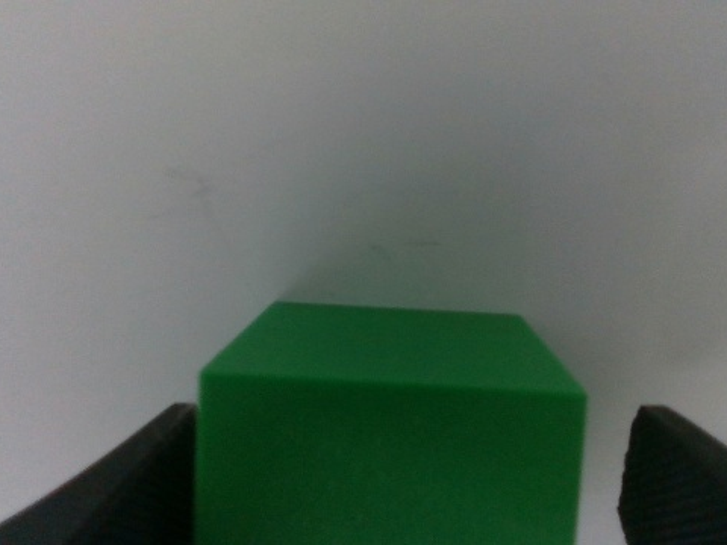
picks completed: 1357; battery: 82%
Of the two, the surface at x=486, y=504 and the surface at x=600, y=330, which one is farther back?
The surface at x=600, y=330.

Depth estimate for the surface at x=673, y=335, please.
13.2 cm.

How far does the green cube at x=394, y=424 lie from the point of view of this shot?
8.8 cm.

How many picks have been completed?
1357 picks

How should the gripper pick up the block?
Close the fingers evenly on its opposite sides, then lift.

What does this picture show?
It shows a close view of a green block on a pale surface between two dark gripper fingers.

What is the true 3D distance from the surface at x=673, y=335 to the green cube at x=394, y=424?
7.1 cm.

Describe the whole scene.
A plain green block sits on a pale grey-white surface with a few faint marks on it. Dark, blurry gripper fingers reach in from the lower left and lower right, on either side of the block. The lighting is dim and nothing else stands out in view.

